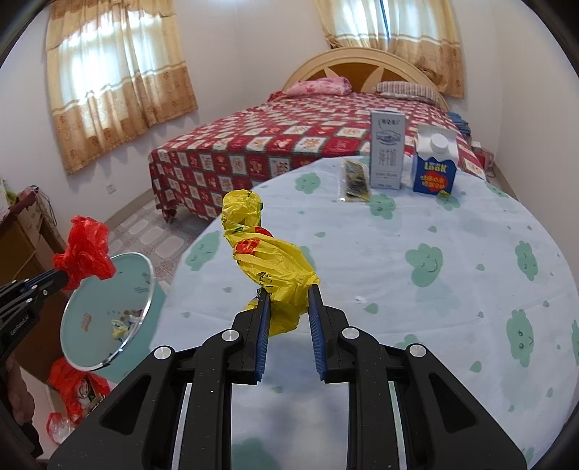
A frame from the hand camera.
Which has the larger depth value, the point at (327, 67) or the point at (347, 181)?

the point at (327, 67)

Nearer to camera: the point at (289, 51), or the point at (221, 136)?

the point at (221, 136)

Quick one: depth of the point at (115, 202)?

1.70 m

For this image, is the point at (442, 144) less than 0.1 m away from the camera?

no

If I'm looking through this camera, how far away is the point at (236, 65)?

2.29 m

